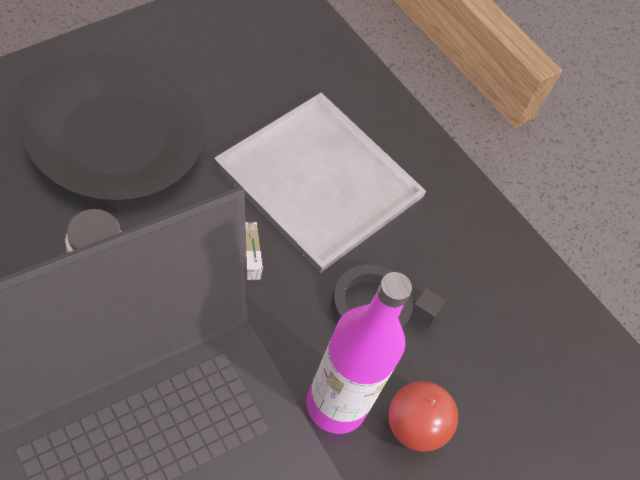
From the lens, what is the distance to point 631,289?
7.690 feet

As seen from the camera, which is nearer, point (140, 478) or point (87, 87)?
point (140, 478)

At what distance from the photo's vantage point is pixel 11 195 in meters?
1.213

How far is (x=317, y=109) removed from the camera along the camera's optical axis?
4.525ft

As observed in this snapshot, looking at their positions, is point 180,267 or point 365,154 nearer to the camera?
point 180,267

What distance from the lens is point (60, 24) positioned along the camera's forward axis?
8.114 feet

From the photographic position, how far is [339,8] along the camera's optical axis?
8.830ft

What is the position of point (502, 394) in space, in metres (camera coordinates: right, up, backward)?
(0.234, -0.198, -1.186)

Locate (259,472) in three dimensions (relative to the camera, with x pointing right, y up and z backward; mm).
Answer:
(-69, -267, -1065)

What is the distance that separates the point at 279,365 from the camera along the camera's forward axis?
1.153m

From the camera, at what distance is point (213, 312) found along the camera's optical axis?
1.113m

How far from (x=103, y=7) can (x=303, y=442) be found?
70.00 inches

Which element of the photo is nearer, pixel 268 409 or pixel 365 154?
pixel 268 409

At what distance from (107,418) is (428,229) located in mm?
512

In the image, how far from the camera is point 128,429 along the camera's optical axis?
106.4 cm

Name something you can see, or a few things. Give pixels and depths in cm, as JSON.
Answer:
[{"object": "tray", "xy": [319, 180], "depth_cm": 131.1}, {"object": "cube", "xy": [427, 307], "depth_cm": 119.9}]

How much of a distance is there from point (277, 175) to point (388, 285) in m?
0.454

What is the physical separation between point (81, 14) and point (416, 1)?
93.8 cm
